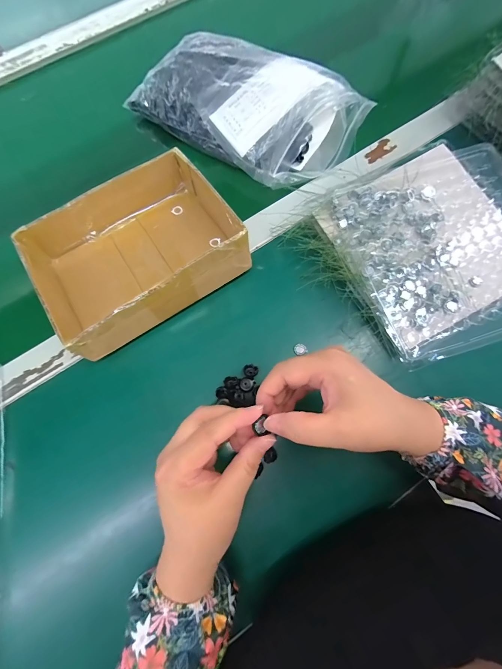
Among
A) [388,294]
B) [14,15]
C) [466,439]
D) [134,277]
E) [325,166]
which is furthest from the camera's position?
[14,15]

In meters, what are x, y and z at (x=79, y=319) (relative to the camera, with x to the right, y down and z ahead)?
(-0.192, -0.017, 0.327)

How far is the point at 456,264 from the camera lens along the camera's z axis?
0.314 m

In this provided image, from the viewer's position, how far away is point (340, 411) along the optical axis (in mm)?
195

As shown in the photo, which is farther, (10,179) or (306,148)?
(10,179)

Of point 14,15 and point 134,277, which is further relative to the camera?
point 14,15

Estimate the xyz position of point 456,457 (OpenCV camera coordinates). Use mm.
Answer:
(146, 88, 208)

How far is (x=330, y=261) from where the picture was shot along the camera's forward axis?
1.076 feet

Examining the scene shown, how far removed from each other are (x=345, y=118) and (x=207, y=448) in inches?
17.28

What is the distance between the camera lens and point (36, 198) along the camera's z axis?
0.513 m

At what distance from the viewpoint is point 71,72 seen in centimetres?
47.2

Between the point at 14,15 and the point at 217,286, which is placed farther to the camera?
the point at 14,15

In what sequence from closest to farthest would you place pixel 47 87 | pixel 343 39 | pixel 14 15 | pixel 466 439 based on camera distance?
1. pixel 466 439
2. pixel 47 87
3. pixel 343 39
4. pixel 14 15

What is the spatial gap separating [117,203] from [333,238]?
9.88 inches

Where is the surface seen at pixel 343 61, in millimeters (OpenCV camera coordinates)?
(272, -800, 859)

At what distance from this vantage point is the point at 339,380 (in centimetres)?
19.9

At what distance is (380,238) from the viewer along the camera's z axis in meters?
0.324

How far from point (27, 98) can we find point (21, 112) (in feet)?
0.075

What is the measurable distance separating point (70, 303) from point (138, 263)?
0.290 ft

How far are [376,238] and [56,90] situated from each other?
0.558 metres

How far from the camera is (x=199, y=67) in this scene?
36.9cm

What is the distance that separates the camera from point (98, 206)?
1.082 feet

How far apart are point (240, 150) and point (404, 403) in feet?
1.152
